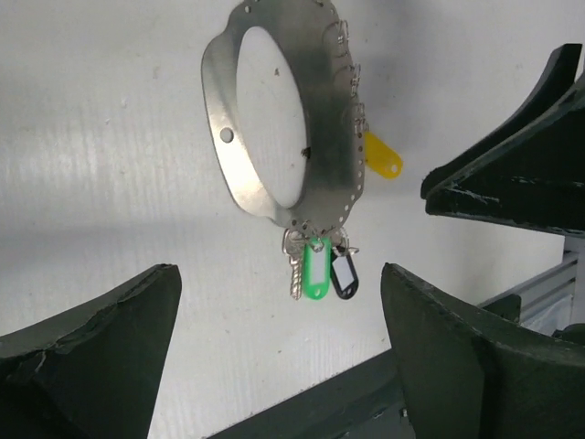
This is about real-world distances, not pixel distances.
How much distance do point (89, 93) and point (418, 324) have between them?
0.195m

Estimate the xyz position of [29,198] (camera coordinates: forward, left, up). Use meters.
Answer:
(0.192, 0.131, 0.010)

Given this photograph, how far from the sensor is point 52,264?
0.655 feet

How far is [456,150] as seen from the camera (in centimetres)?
39.1

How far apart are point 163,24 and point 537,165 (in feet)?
0.693

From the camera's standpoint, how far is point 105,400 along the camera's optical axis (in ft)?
0.290

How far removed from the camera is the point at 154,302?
0.400 feet

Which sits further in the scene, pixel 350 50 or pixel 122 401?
pixel 350 50

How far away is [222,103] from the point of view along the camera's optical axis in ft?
0.814

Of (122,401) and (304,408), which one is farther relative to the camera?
(304,408)

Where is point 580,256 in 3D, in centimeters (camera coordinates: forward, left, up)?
(61.6, -44.5, -5.7)

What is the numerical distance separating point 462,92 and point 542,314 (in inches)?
12.82

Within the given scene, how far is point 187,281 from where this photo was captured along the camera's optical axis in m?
0.242

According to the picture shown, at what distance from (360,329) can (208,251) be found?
15.3 centimetres

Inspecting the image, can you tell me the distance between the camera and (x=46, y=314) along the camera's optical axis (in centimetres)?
19.9

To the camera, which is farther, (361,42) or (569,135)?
(361,42)

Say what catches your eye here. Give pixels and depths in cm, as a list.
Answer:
- yellow teardrop tag (381, 155): 32.7 cm

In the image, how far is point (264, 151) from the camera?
0.879ft
